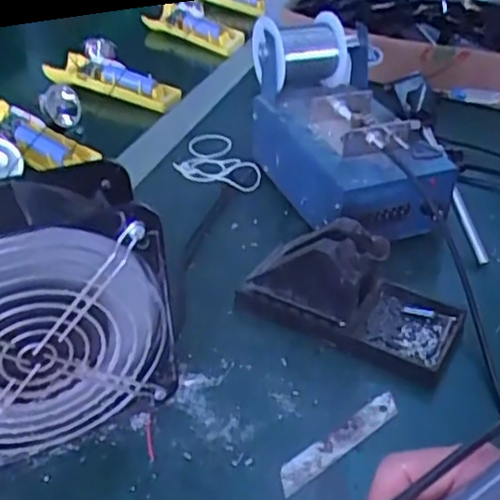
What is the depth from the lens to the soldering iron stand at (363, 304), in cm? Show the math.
Edges: (266, 257), (458, 336)
Physical span across the line of sight ≈ 15.1 cm
Apparent span = √((458 − 266)² + (336 − 257)²) = 208 px
Focal length ≈ 650 px
Distance from the camera = focal length × physical span ÷ apparent span = 650 × 15.1 ÷ 208 = 47.2 cm
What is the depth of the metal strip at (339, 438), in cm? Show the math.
Edges: (281, 484), (393, 398)
Physical span across the line of sight ≈ 8.9 cm
Apparent span = √((393 − 281)² + (484 − 398)²) = 141 px
Distance from the camera = focal length × physical span ÷ apparent span = 650 × 8.9 ÷ 141 = 41.0 cm
